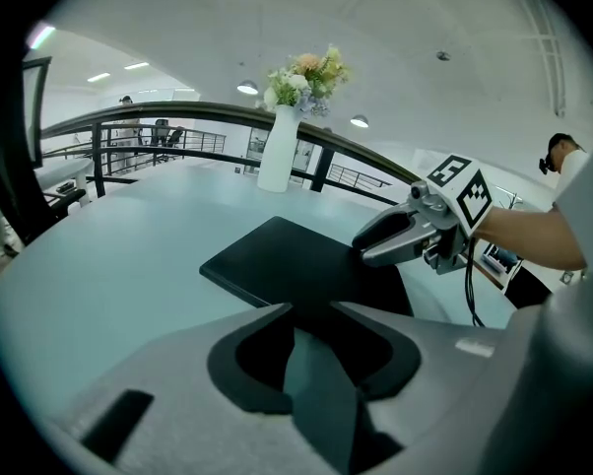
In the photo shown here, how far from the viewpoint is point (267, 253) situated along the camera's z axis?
0.544ft

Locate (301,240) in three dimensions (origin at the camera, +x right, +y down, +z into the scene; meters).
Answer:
(0.007, 0.005, 0.204)

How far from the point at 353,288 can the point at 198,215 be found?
24.5 cm

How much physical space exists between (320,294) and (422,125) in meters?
4.479

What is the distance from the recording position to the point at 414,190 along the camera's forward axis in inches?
6.77

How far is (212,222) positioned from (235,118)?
1.988 ft

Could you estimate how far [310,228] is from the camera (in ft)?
0.925

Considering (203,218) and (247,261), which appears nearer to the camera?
(247,261)

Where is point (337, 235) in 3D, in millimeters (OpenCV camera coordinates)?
(81, -5, 287)

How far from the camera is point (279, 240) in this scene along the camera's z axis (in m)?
0.192

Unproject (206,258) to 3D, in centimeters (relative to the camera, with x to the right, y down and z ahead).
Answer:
(-9.8, 2.3, 15.1)

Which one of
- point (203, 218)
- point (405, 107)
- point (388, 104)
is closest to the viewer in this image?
point (203, 218)

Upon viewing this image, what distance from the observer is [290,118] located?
32.9 cm

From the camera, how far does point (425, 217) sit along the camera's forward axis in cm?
15.4

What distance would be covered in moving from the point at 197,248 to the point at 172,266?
0.119 feet

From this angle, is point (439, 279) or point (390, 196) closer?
point (439, 279)

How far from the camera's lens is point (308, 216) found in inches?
13.11

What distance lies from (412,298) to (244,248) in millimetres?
232

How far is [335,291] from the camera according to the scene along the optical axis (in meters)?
0.145

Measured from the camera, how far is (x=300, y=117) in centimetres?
33.8

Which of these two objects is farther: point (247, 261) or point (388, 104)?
point (388, 104)

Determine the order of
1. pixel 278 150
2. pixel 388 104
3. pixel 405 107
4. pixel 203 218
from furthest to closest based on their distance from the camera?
pixel 388 104
pixel 405 107
pixel 278 150
pixel 203 218

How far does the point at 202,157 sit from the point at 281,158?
0.517m
